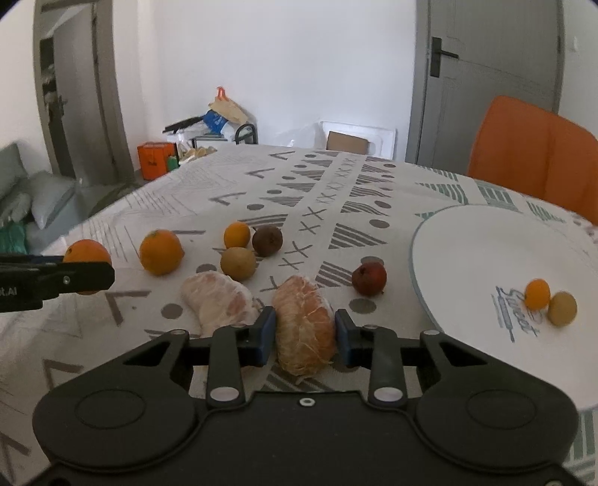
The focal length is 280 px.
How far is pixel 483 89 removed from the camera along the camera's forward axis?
3.621ft

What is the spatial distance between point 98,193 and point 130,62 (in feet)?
4.23

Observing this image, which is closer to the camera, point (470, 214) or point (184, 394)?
point (184, 394)

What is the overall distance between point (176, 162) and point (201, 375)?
7.201 feet

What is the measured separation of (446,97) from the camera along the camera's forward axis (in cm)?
122.7

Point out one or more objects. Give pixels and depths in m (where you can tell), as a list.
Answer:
- peeled citrus segment (305, 318): 0.126 m
- brown fruit (267, 240): 0.228 m
- yellowish fruit (561, 308)
- orange chair (530, 149): 0.484 m
- dark red fruit (369, 279): 0.188 m
- large white plate (467, 243): 0.211 m

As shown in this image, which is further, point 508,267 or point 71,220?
point 71,220

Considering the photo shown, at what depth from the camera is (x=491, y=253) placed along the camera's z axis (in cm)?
21.0

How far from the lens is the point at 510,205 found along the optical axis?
1.026 feet

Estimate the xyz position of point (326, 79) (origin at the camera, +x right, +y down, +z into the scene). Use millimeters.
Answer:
(114, -1003, 1447)

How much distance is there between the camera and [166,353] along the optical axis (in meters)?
0.07

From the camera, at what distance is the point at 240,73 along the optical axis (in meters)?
1.60

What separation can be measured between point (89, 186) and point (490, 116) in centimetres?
332.1

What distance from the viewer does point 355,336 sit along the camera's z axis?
0.10 m

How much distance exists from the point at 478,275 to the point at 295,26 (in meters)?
1.77

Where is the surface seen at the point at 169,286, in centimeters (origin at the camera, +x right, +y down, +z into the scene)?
(-11.1, 3.2, 20.4)

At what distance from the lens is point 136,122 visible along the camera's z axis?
2.08m
